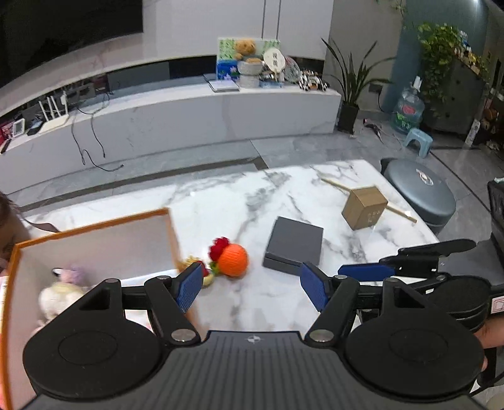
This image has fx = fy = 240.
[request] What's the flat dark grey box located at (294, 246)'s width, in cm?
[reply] My estimate is 7.3cm.
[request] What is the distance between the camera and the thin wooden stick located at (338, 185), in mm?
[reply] It's 462mm away.
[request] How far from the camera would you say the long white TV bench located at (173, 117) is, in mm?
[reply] Approximately 1127mm.
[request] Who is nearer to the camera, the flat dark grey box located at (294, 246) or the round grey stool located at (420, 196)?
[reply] The nearer one is the flat dark grey box.
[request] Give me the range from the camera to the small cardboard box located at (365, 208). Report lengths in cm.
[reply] Somewhere near 34.6cm.
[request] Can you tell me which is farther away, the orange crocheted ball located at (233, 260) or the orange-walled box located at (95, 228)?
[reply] Looks like the orange crocheted ball.
